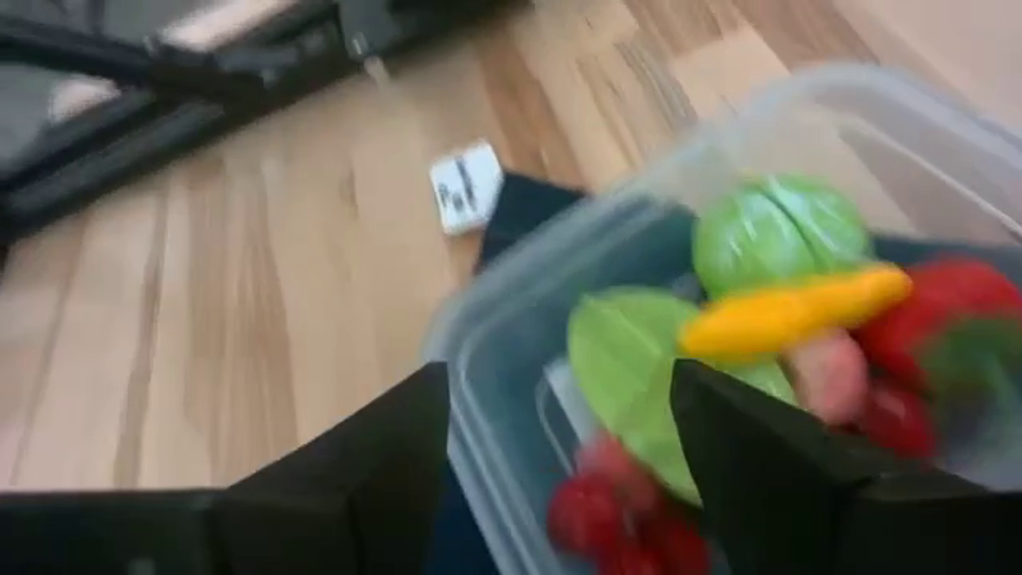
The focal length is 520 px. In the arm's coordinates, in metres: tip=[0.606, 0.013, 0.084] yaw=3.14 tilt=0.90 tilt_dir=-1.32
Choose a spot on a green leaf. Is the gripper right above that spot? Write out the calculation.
Green leaf: at (629, 376)
Spot straight below the gripper: (602, 436)
Error right in the image ≈ 0.010 m
Error up in the image ≈ 0.015 m
Image right, in the arm's axes = (cos(yaw), sin(yaw)) = (cos(3.14), sin(3.14)) = (-1.000, 0.002)
Image up, in the arm's axes = (-sin(yaw), cos(yaw)) = (-0.002, -1.000)
Move = error right · image right + error up · image up = 0.010 · (-1.000, 0.002) + 0.015 · (-0.002, -1.000) = (-0.010, -0.015) m
New position = tip + move = (0.606, 0.013) + (-0.010, -0.015) = (0.596, -0.002) m
Distance to move = √((-0.010)² + (-0.015)²) = 0.018 m
Lined up (within 0.02 m)? 0.018 < 0.02, so yes
